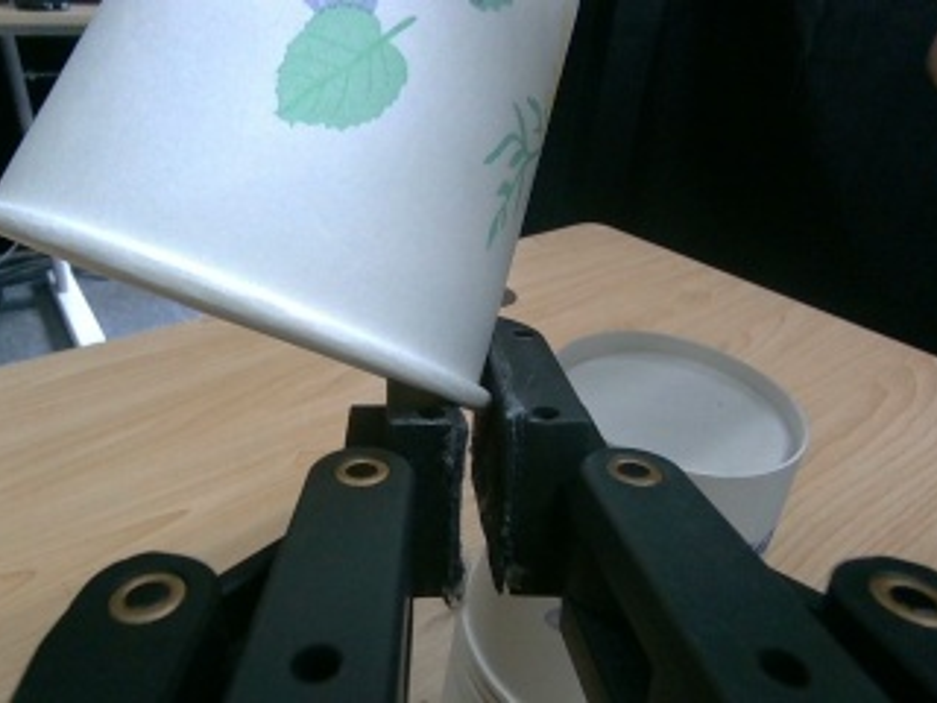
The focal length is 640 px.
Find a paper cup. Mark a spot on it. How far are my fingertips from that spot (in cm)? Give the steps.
Where the fingertips would meet: at (455, 394), depth: about 11.4 cm
Paper cup: at (677, 402), depth: about 13.3 cm
Ahead = object depth - fingertip depth = 13.3 - 11.4 = 1.9 cm
Right of the fingertips: about 4.9 cm
Down from the fingertips: about 0.3 cm
Distance = sqrt(ahead^2 + right^2 + down^2) = sqrt(1.9^2 + 4.9^2 + 0.3^2) = 5.3 cm
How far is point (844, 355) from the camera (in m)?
0.507
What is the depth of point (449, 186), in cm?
8.1
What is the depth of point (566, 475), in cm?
7.8
